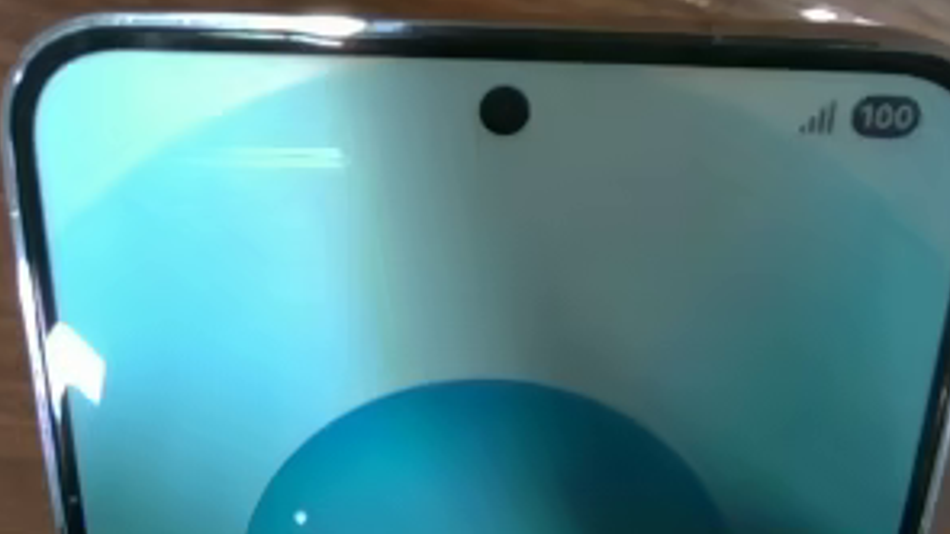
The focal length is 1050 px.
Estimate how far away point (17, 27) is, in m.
0.101
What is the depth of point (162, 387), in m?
0.089
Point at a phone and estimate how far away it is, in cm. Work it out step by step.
Pixel: (503, 294)
Endpoints: (43, 437), (945, 437)
Span in pixels = 945 - 43 = 902 px
Real span ≈ 7.8 cm
Distance = focal length * real span / span in pixels = 1050 * 7.8 / 902 = 9.1 cm
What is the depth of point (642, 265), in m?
0.087
